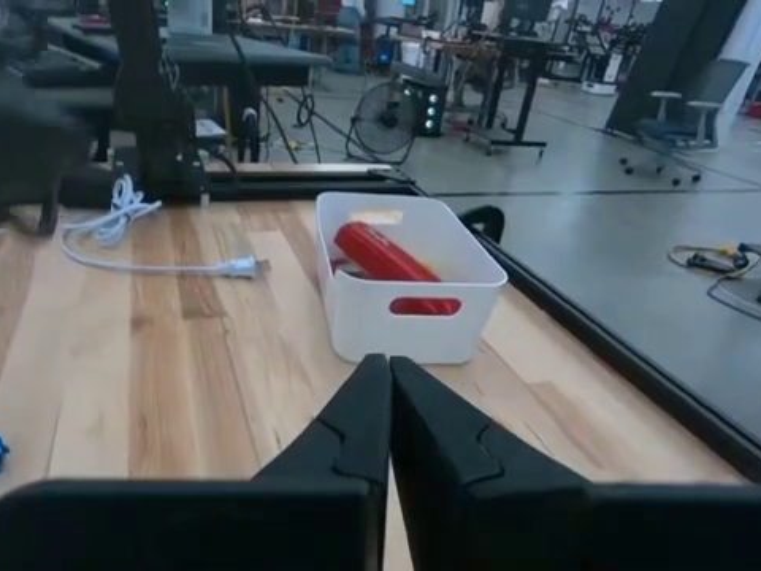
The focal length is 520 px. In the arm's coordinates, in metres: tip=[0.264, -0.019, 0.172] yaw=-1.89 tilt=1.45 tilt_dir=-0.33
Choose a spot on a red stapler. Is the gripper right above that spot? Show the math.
Red stapler: pixel (386, 252)
Going straight down, the gripper lands: below the image
Gap right in the image: about 0.041 m
Gap up in the image: about 0.356 m
Image right, in the arm's axes = (cos(yaw), sin(yaw)) = (cos(-1.89), sin(-1.89)) = (-0.314, -0.949)
Image up, in the arm's axes = (-sin(yaw), cos(yaw)) = (0.949, -0.314)
Move = gap right * image right + gap up * image up = 0.041 * (-0.314, -0.949) + 0.356 * (0.949, -0.314) = (0.325, -0.151) m
Goal = tip + move = (0.264, -0.019) + (0.325, -0.151) = (0.589, -0.170) m
Length of the move = sqrt(0.325^2 + (-0.151)^2) = 0.358 m
Lined up (within 0.02 m)? 0.358 >= 0.02, so no
